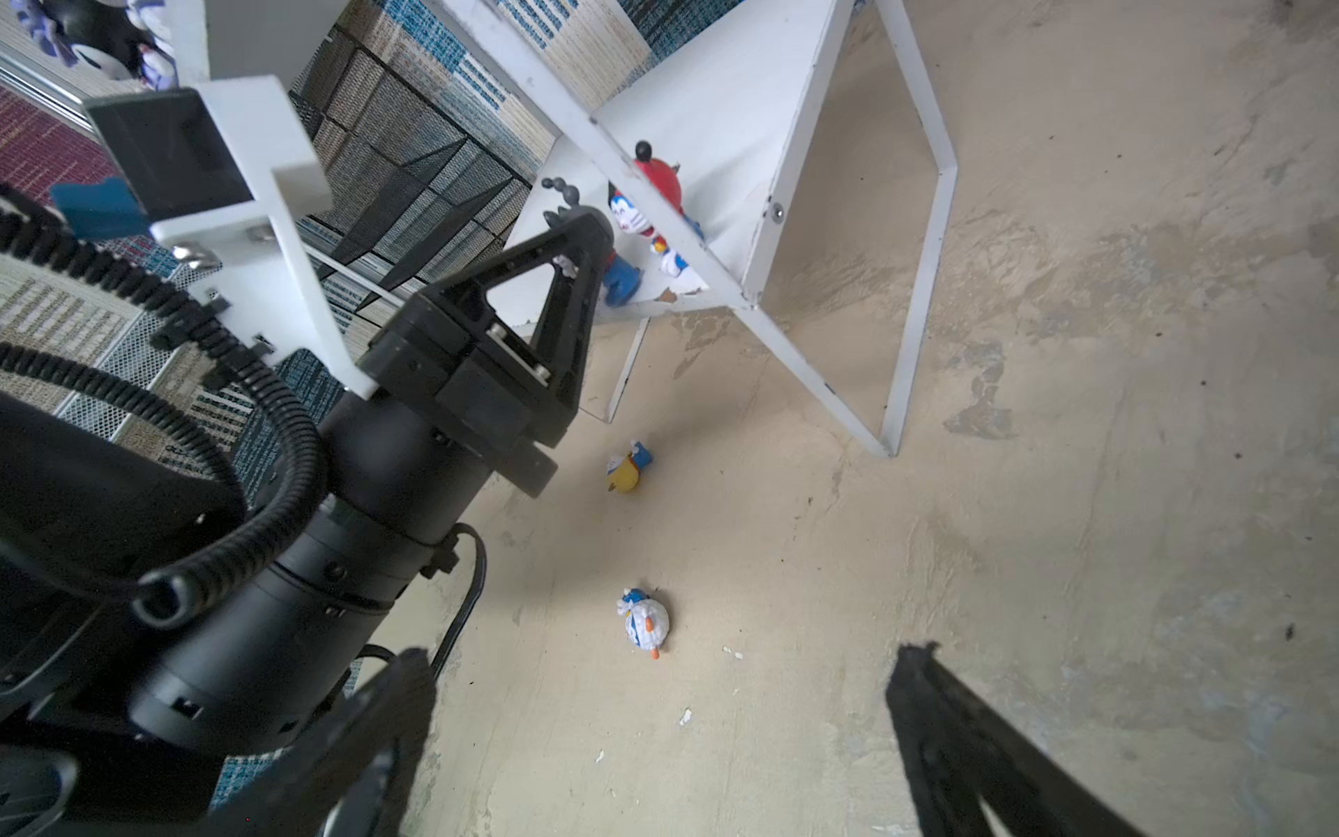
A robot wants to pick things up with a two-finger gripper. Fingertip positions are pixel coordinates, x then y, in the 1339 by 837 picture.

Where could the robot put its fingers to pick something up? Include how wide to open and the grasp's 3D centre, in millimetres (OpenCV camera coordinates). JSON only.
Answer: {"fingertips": [[656, 571], [679, 681]], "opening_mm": 73, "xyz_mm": [3, 137, 330]}

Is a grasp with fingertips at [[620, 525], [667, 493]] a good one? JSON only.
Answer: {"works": false, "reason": "misses"}

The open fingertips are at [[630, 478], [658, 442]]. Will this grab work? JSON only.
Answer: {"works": false, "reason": "finger_hits_object"}

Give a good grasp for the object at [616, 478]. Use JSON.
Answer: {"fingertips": [[628, 513], [650, 428]]}

